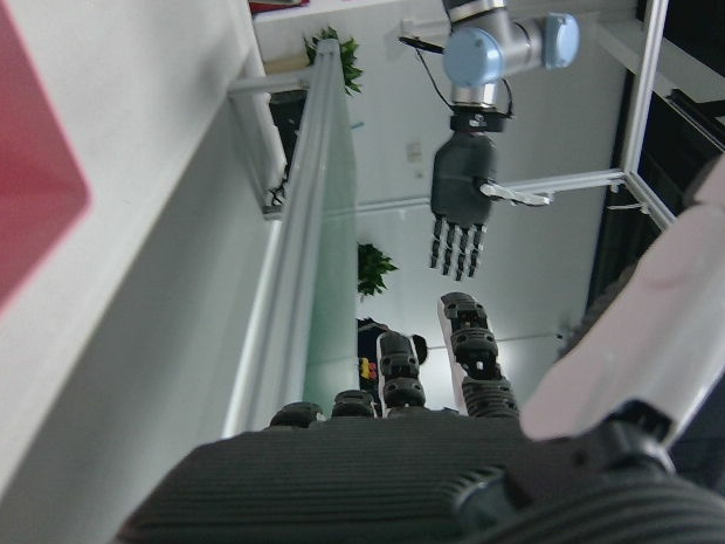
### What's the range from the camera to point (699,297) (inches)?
3.3 inches

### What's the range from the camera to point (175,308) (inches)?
25.6 inches

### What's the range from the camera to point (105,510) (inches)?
18.4 inches

